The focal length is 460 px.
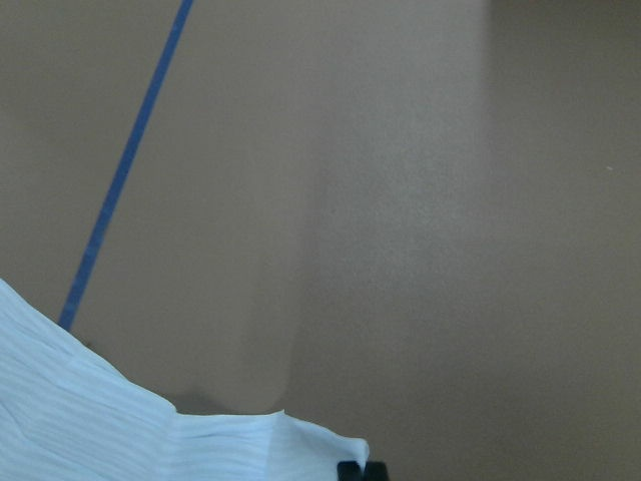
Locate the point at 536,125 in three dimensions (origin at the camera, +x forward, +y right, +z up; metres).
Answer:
(0.324, 0.150, 0.079)

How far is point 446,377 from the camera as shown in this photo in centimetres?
26.4

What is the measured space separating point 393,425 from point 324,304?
79 mm

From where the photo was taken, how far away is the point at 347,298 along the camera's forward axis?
28.7 cm

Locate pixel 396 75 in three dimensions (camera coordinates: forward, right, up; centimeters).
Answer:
(35.1, 5.6, 12.4)

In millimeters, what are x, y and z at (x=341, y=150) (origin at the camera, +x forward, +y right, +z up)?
(329, 14, 63)

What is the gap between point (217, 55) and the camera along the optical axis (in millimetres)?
373

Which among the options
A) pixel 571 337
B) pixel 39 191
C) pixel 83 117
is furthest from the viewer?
pixel 83 117

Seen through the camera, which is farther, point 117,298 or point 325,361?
point 117,298

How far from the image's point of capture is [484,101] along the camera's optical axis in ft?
1.101

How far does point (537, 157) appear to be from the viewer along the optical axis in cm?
31.5

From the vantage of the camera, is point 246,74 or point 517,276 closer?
point 517,276

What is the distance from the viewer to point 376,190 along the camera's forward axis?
0.314 metres

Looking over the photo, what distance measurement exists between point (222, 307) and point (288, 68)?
0.193 metres

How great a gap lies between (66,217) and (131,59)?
145 mm

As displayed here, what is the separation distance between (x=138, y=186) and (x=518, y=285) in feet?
0.861

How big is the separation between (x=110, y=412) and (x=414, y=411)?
0.562 feet

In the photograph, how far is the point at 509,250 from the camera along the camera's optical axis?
0.954ft

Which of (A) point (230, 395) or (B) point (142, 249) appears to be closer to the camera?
(A) point (230, 395)

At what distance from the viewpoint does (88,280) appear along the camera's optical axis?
0.304m

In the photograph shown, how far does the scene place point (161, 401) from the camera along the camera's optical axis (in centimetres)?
26.8

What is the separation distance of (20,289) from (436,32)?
35.4 centimetres

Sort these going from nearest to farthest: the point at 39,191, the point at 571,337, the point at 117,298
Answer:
the point at 571,337
the point at 117,298
the point at 39,191
